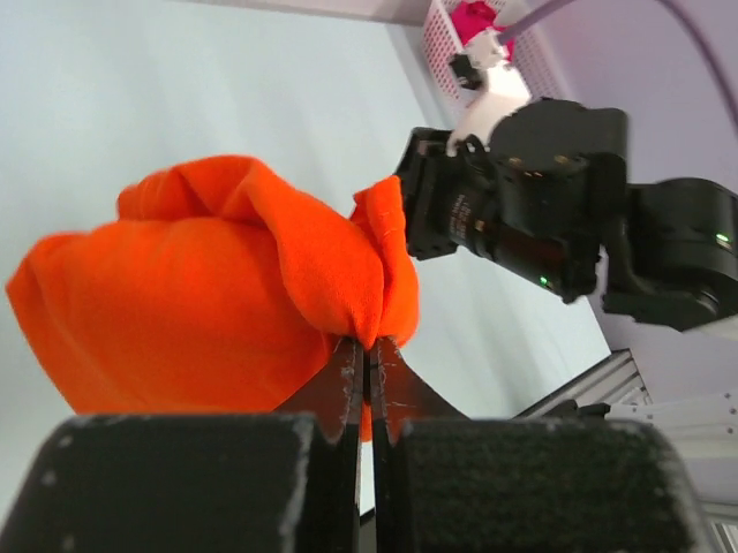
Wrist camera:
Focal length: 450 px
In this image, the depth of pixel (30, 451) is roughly 38.9 cm.
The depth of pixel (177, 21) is 59.1 cm.
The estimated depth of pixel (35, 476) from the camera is 3.3 cm.
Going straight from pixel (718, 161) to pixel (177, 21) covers 81.2 cm.
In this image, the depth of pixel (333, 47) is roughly 71.9 cm.
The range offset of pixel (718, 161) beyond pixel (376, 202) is 55.0 cm.
